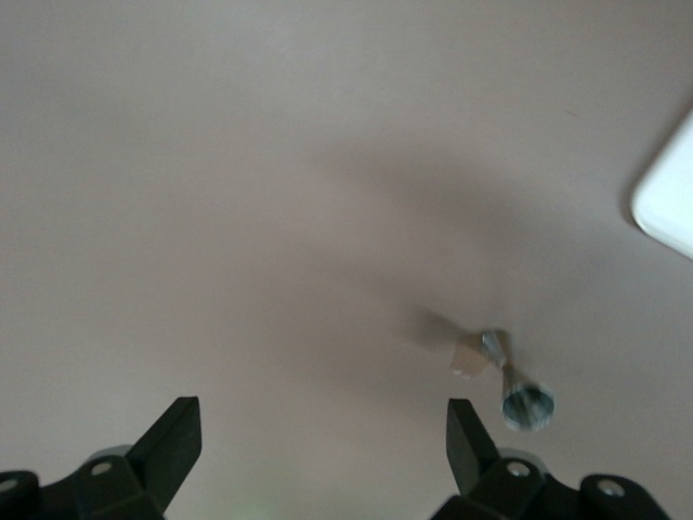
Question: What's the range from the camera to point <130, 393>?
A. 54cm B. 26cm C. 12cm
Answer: A

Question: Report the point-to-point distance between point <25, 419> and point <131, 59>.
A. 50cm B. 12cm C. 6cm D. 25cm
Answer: A

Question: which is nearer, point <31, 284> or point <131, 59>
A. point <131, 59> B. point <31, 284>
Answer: A

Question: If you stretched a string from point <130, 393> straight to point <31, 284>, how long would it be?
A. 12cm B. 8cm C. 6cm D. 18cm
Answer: D

